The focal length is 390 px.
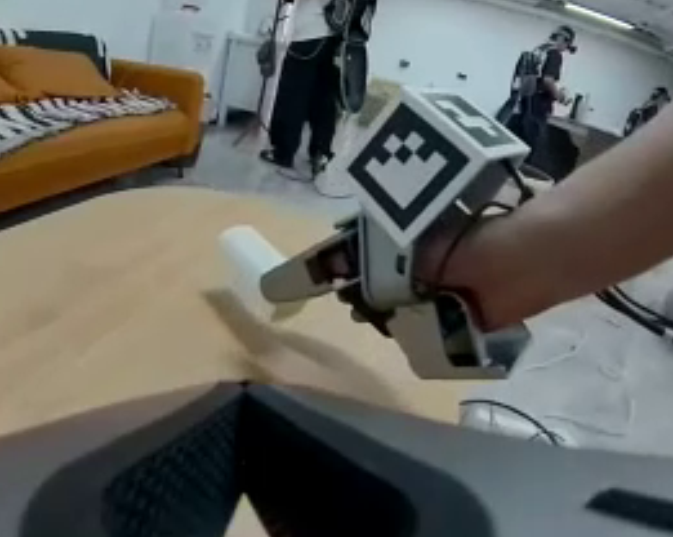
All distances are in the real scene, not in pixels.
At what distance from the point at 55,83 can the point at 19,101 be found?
0.704 ft

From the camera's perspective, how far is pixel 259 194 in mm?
1845

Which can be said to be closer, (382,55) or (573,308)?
(573,308)

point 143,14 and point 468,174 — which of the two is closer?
point 468,174

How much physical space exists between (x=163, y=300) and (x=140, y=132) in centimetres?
119.4

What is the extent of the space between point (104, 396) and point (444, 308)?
0.228m

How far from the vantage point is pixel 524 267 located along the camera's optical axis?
0.672ft

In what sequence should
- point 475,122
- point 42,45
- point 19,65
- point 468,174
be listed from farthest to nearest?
1. point 42,45
2. point 19,65
3. point 475,122
4. point 468,174

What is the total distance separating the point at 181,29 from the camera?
1765 mm

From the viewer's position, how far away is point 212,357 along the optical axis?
0.306 meters

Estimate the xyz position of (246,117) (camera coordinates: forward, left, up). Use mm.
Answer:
(3093, 741, 1291)

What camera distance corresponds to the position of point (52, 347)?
248 mm

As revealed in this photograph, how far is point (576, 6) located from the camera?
448.1 centimetres

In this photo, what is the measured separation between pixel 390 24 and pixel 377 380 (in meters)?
5.685

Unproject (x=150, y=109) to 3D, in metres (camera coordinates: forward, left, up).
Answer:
(1.337, 0.726, 0.629)

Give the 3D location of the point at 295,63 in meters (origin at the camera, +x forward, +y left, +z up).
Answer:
(2.059, 0.200, 1.186)

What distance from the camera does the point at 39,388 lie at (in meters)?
0.217

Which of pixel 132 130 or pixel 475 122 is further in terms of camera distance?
pixel 132 130

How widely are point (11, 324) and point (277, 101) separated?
2.221 m

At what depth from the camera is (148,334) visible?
301 mm

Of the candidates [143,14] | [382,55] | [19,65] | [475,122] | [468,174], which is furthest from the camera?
[382,55]

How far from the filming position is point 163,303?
1.116 feet

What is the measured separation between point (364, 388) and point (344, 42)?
84.83 inches
